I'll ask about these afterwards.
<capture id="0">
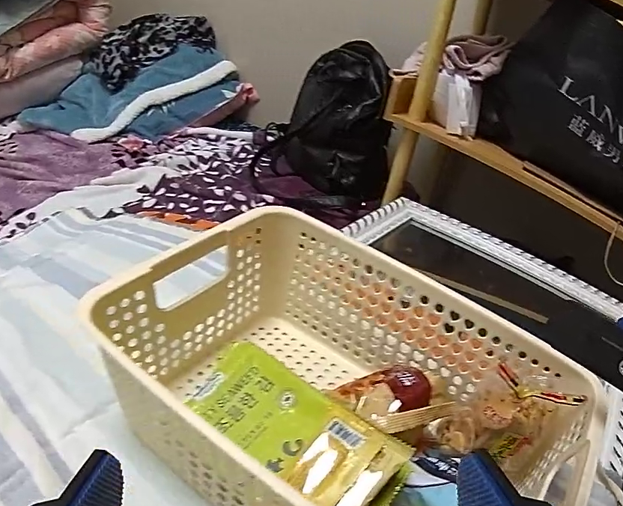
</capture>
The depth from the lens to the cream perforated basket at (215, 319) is 35 cm.
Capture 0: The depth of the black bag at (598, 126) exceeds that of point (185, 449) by 31 cm.
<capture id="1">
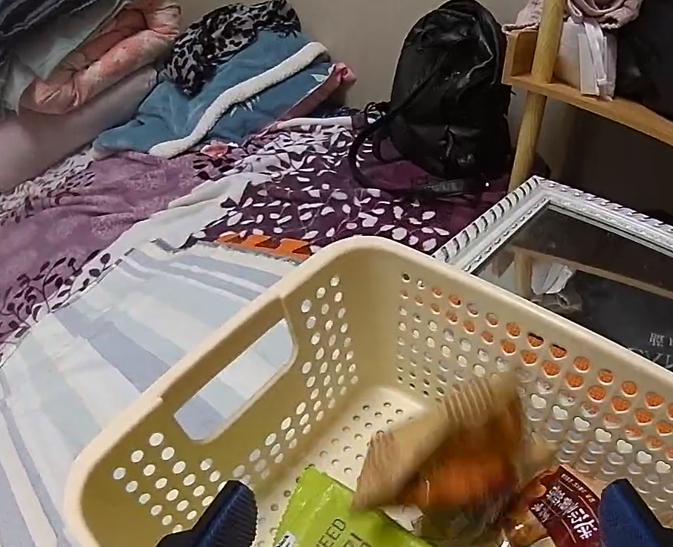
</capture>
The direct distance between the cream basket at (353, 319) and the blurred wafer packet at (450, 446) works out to 10 cm.
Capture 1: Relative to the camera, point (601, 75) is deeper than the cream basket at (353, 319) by 20 cm.
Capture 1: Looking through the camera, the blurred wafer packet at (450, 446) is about 16 cm away.
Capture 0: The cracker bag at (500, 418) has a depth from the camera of 24 cm.
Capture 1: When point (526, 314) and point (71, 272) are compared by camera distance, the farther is point (71, 272).
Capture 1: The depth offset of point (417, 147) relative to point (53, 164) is -27 cm.
